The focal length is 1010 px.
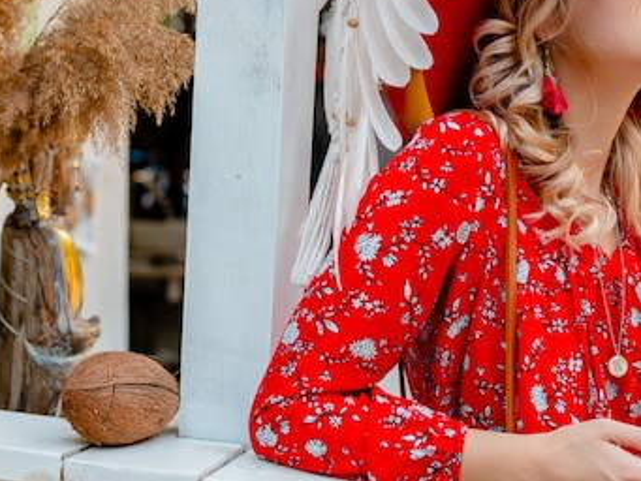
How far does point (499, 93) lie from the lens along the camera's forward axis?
1407 mm

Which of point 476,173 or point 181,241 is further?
point 181,241

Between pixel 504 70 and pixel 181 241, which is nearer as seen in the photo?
pixel 504 70

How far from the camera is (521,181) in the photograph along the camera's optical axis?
4.50ft

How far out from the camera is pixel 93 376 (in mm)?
1347

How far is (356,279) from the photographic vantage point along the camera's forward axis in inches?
48.3

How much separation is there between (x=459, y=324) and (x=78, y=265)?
0.87 metres

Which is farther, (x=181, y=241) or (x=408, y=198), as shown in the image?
(x=181, y=241)

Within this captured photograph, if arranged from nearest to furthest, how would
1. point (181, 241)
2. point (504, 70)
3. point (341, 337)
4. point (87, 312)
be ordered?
point (341, 337), point (504, 70), point (87, 312), point (181, 241)

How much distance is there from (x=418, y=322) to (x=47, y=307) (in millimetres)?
826

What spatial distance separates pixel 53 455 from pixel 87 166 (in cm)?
221

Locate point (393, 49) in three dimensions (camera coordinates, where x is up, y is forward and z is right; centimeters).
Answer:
(25, 130, 10)

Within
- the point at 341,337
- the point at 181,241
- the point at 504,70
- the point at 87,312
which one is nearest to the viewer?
the point at 341,337

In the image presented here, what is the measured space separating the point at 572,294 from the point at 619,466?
271 millimetres

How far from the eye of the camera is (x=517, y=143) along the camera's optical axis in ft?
4.45

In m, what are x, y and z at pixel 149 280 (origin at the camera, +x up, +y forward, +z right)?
(-0.22, 5.57, -0.93)

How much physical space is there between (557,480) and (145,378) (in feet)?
1.83

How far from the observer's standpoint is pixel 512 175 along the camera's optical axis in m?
1.33

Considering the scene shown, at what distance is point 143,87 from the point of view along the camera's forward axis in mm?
1592

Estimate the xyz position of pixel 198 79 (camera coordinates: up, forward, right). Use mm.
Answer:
(217, 1372, -165)

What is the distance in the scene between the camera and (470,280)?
1314mm

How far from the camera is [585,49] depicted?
55.2 inches

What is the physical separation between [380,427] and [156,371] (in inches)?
14.1
